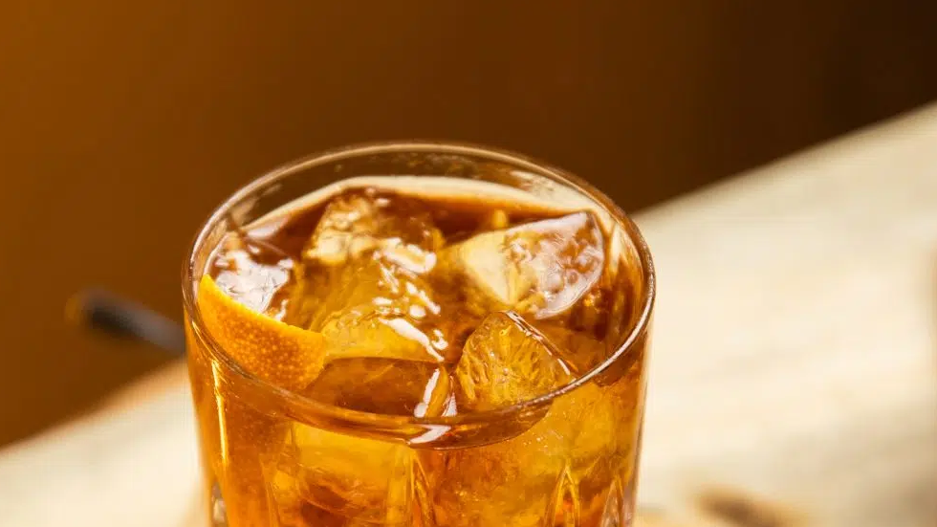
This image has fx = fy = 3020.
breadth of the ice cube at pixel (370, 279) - 31mm
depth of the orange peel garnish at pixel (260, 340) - 525mm
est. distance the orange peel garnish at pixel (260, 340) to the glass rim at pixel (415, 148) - 62mm
